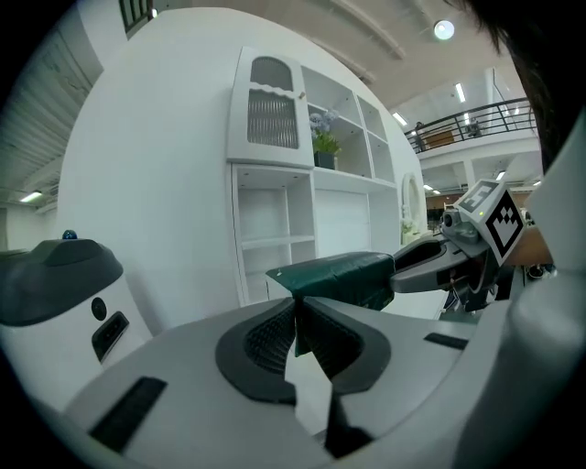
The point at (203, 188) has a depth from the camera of 19.5in.
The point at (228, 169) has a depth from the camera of 14.4in.
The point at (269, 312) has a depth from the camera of 3.3in.
